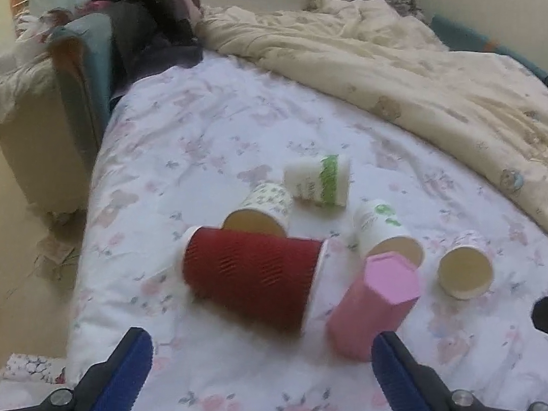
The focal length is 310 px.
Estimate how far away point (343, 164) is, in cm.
36.3
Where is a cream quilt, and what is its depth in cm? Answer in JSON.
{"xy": [481, 107], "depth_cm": 58.2}
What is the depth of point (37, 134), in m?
0.64
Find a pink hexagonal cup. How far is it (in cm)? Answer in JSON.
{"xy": [381, 295], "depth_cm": 21.9}
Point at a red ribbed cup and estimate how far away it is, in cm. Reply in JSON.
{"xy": [263, 277], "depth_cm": 25.5}
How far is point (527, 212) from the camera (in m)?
0.42
